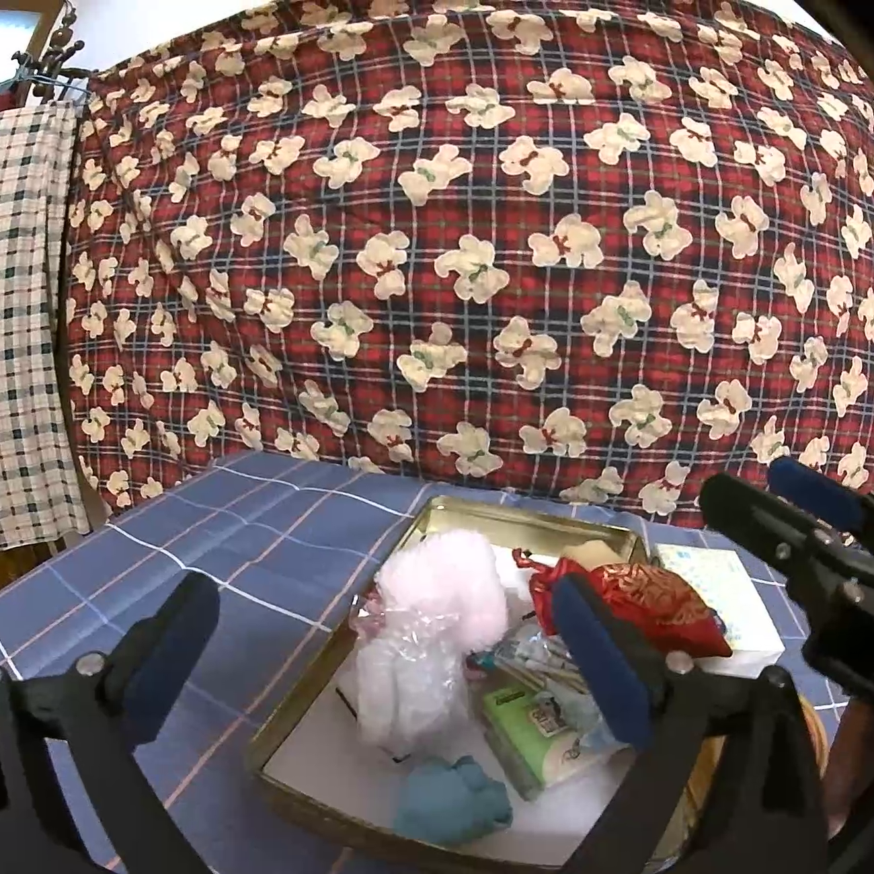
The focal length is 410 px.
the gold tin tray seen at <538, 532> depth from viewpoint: 350mm.
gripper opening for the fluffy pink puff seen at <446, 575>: 62mm.
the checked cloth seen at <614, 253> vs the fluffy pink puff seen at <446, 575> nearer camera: The fluffy pink puff.
